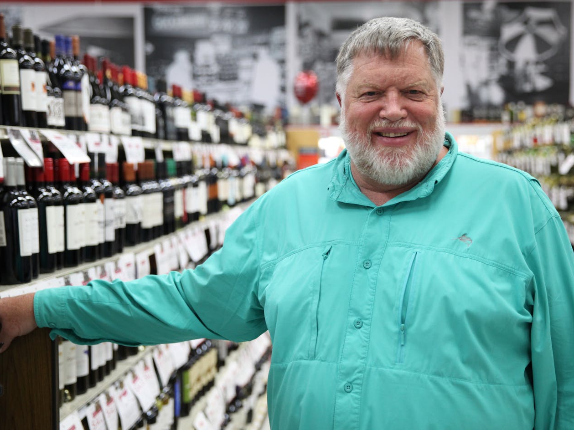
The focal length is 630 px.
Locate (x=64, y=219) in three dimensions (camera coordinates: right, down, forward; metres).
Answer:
(-0.74, 0.02, 2.09)

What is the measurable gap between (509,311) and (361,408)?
419 mm

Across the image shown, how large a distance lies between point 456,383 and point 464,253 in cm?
31

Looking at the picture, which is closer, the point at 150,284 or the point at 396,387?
the point at 396,387

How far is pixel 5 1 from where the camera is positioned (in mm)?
10858

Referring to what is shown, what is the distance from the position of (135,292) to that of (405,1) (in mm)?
10294

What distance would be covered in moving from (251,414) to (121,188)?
269cm

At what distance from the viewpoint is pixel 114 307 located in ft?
5.78

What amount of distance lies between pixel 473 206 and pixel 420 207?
0.13m

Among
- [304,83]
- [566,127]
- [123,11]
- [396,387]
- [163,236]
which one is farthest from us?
[123,11]

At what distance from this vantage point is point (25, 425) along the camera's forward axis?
1504mm

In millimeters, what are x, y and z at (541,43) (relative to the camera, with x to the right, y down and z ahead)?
(4403, -2966, 10883)

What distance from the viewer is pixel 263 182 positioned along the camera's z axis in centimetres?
607

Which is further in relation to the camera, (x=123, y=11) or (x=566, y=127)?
(x=123, y=11)

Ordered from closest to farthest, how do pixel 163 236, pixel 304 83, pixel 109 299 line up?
1. pixel 109 299
2. pixel 163 236
3. pixel 304 83

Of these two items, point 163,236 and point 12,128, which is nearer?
point 12,128

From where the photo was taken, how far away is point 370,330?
1.53m

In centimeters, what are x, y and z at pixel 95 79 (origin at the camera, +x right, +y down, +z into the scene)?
(-78, -55, 256)

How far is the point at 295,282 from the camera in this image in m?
1.65

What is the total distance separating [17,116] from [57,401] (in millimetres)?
892

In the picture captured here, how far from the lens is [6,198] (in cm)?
181

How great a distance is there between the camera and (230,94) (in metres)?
11.5

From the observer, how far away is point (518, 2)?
35.7 ft
